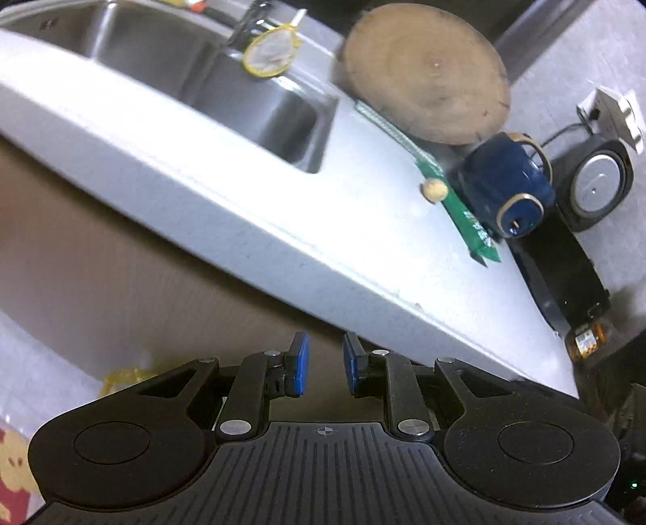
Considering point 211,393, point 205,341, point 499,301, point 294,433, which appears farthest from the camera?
point 499,301

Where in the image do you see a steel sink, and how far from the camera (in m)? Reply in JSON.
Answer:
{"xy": [226, 93], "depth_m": 0.503}

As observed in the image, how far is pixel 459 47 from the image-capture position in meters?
0.490

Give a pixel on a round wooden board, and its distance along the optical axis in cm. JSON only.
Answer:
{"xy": [428, 73], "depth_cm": 52.7}

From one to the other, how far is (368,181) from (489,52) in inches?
20.87

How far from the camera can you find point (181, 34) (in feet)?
1.446

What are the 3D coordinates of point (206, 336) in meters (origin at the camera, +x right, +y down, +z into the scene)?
(-0.123, 0.074, 0.295)

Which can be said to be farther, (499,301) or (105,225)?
(499,301)

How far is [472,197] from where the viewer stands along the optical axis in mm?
573

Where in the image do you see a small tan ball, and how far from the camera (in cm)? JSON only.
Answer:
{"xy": [434, 190], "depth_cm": 42.4}

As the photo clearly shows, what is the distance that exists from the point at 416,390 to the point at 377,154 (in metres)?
0.412

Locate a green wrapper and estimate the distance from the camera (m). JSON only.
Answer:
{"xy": [460, 214], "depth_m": 0.454}

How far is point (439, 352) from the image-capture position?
0.880ft

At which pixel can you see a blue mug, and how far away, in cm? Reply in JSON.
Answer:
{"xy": [505, 186], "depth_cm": 51.1}

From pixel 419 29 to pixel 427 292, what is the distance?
1.922 feet

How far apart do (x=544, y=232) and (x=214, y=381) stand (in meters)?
0.781

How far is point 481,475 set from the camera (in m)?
0.041

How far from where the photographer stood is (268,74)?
0.471 m

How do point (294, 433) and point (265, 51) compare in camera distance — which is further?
point (265, 51)

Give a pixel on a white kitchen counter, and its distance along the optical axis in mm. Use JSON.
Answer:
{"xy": [250, 202], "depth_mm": 197}

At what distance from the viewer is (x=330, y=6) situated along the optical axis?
0.479 meters

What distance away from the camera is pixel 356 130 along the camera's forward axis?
448 millimetres

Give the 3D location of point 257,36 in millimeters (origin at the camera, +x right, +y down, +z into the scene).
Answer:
(-125, -429, 437)
